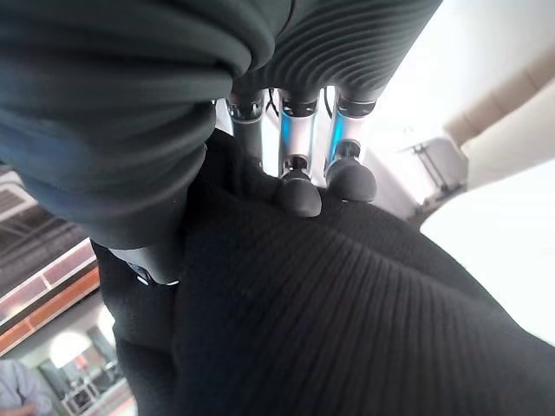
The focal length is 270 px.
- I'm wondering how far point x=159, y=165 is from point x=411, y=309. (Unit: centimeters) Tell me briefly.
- Straight-line distance, point x=411, y=309 to point x=159, y=165: 6.9cm.
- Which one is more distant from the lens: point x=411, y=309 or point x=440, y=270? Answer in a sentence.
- In this photo, of point x=411, y=309 and point x=440, y=270, the more distant one is point x=440, y=270.
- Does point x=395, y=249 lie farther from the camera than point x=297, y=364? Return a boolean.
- True
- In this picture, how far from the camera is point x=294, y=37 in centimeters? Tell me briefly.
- Point x=294, y=37 appears at a camera distance of 7.7cm.
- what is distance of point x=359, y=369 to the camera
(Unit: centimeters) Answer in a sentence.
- From where the picture was taken, point x=359, y=369 is about 5.6cm away.
